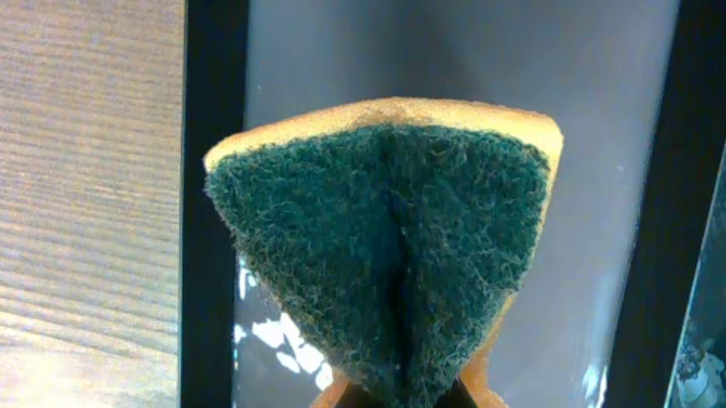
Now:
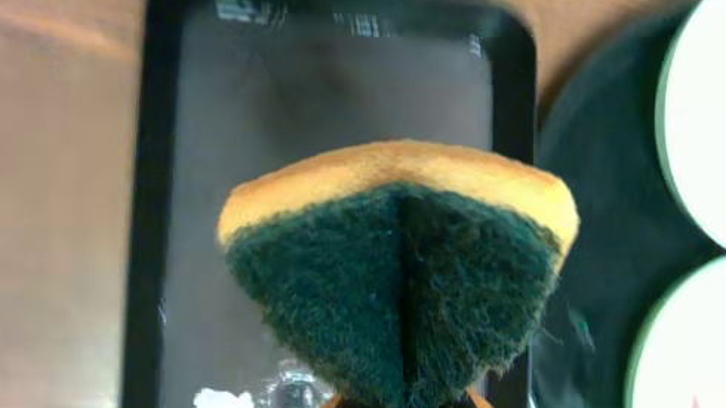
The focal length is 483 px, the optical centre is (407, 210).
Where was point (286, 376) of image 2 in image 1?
hidden
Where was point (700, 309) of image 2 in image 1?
out of view
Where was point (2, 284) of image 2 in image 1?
[88, 215]
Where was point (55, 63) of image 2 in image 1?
out of view
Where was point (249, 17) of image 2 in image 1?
out of view
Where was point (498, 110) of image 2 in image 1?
[687, 32]
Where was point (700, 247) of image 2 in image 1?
out of view
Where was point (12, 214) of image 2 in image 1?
[91, 143]
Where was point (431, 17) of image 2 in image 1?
out of view
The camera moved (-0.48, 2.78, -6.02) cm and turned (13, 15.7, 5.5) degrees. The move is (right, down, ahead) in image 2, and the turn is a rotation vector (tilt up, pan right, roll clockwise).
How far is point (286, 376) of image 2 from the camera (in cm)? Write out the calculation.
In image 1: hidden, so can't triangulate
Depth by eye ~ 25.0 cm
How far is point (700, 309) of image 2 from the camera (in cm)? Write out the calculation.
In image 1: out of view, so can't triangulate
Depth by eye ~ 31.0 cm
